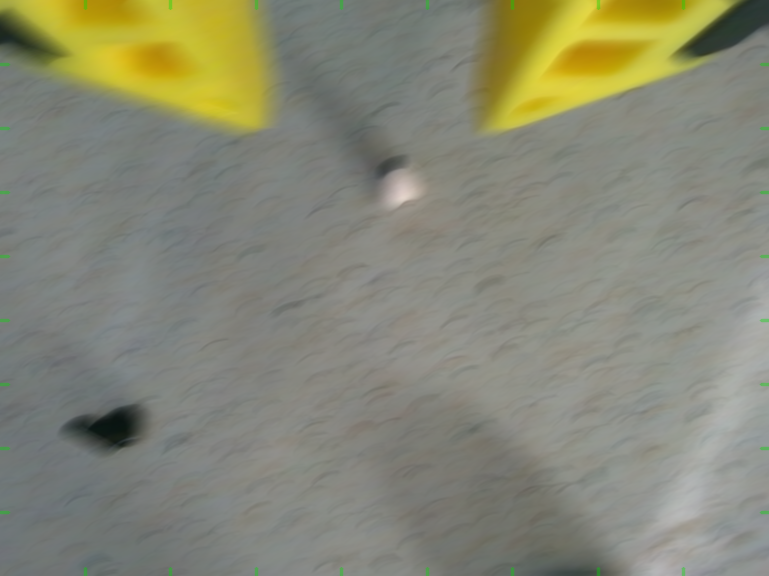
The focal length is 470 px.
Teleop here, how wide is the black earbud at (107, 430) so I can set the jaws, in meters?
0.013 m
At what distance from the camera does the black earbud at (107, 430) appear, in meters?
0.184 m
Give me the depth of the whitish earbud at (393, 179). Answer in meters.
0.152 m
